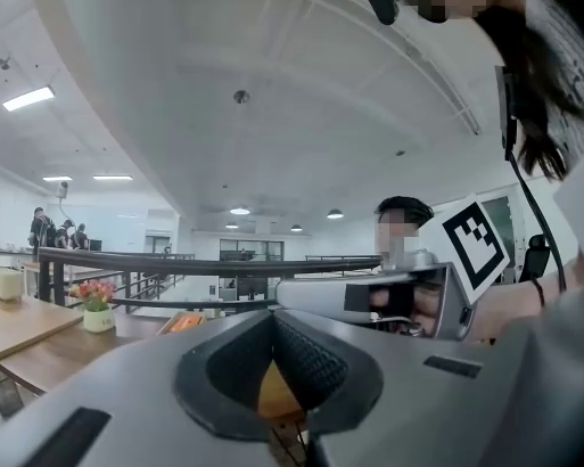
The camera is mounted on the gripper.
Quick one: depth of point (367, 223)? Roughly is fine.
Point (367, 223) sits about 5.9 metres away.

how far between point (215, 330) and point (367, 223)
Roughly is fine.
Close to 6.4 metres.

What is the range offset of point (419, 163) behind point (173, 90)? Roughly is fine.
by 1.9 metres

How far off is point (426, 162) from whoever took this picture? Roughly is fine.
It's 3.6 metres away.

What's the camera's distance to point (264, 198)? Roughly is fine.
Roughly 5.2 metres.

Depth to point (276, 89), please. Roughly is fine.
Approximately 2.1 metres.

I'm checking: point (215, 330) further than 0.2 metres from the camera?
No

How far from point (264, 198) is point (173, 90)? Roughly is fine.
Roughly 3.8 metres.

